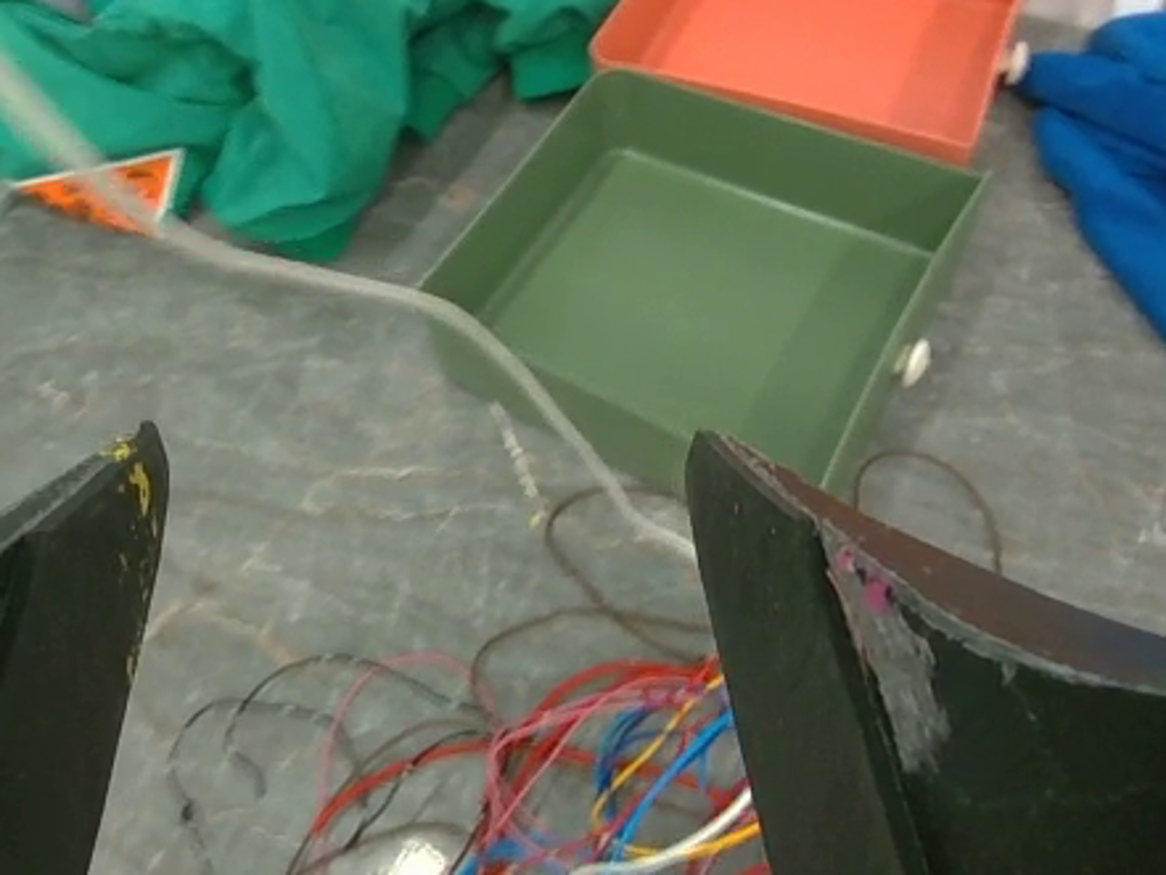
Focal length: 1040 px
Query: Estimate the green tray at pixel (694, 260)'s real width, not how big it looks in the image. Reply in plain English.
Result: 20.2 cm, roughly.
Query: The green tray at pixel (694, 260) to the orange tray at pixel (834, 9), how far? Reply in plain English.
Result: Somewhere around 21.2 cm.
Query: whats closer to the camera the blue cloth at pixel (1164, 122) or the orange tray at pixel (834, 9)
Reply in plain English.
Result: The blue cloth.
